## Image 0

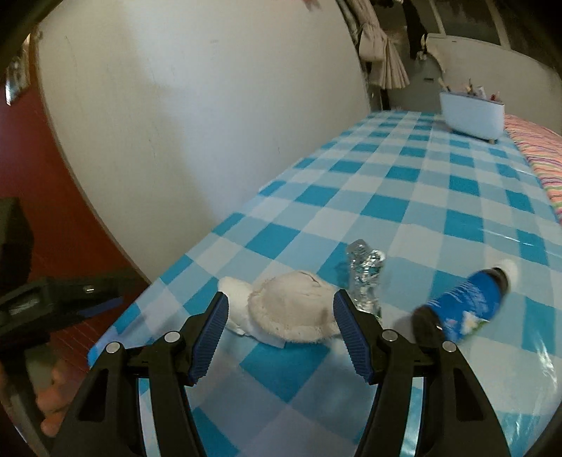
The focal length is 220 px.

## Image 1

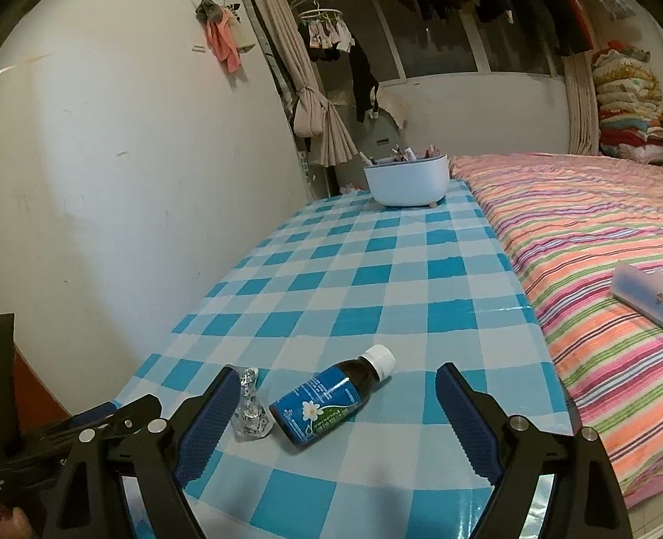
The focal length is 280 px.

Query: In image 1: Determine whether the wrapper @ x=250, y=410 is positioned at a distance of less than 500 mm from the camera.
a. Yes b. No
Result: a. Yes
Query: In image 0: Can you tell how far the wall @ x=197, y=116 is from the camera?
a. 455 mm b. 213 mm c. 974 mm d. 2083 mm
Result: a. 455 mm
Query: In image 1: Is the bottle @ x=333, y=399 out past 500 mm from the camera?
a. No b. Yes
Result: a. No
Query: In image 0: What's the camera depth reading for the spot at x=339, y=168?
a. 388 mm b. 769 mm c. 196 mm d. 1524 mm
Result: a. 388 mm
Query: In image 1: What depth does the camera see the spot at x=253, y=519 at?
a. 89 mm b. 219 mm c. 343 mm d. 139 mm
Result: d. 139 mm
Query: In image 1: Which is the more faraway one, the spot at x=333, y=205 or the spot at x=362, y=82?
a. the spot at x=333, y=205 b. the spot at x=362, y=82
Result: b. the spot at x=362, y=82
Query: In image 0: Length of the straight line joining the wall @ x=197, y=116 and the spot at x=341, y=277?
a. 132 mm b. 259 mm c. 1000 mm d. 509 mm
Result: d. 509 mm
